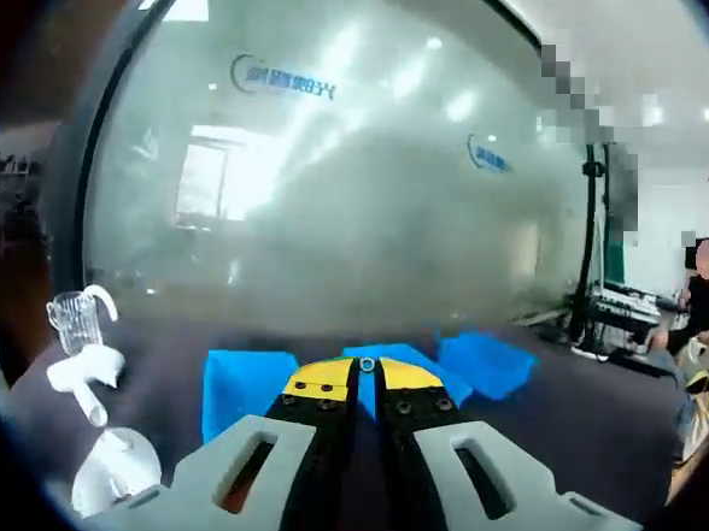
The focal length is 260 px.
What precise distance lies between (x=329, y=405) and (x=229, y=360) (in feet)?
0.886

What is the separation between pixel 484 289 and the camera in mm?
759

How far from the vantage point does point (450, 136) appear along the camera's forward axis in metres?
0.598

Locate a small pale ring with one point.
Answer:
[367,364]

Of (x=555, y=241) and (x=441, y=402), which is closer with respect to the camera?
(x=441, y=402)

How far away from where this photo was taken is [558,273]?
1.033m

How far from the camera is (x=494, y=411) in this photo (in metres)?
0.296

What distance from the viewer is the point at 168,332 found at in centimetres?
37.2

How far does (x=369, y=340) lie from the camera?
55.1 cm

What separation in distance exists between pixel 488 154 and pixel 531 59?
824mm

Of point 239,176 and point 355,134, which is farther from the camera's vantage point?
point 355,134

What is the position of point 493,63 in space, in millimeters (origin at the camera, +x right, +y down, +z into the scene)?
(513, -755, 626)

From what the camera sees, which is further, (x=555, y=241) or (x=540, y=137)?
(x=555, y=241)

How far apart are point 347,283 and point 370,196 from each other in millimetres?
196

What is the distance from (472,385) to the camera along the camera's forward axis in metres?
0.361

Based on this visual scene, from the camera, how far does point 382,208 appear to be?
0.559 m

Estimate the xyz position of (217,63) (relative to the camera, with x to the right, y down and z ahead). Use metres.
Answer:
(-0.295, -0.408, 0.347)

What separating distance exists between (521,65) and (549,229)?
786mm
